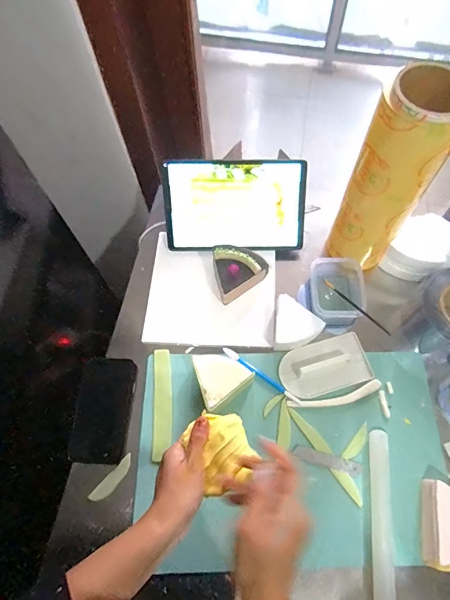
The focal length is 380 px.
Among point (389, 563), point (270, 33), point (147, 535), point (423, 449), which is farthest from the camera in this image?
point (270, 33)

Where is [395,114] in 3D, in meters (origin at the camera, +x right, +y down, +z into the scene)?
(0.188, -0.205, 0.408)

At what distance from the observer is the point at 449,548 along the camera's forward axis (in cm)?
42.6

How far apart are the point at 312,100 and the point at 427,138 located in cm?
172.2

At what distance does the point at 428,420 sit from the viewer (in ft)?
1.779

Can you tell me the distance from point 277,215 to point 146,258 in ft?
0.781

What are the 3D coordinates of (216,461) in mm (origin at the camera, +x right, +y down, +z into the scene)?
(-9, 169, 389)

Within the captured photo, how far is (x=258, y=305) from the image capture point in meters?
0.632

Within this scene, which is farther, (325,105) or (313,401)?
(325,105)

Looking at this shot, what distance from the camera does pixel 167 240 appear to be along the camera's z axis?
671 millimetres

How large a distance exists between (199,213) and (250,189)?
0.096m

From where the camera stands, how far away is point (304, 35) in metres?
1.814

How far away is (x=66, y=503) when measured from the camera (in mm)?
509

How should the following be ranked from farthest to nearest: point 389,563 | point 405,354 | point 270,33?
point 270,33, point 405,354, point 389,563

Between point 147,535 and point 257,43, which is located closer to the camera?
point 147,535

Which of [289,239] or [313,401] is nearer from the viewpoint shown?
[313,401]

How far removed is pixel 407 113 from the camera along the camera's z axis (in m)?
0.398

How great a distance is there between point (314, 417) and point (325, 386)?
0.170ft

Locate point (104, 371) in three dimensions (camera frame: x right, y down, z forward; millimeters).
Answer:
(-187, 112, 595)

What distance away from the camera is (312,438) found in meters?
0.537

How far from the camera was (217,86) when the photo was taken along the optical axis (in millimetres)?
2020

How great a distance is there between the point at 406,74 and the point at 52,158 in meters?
0.592

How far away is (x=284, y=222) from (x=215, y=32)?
68.23 inches
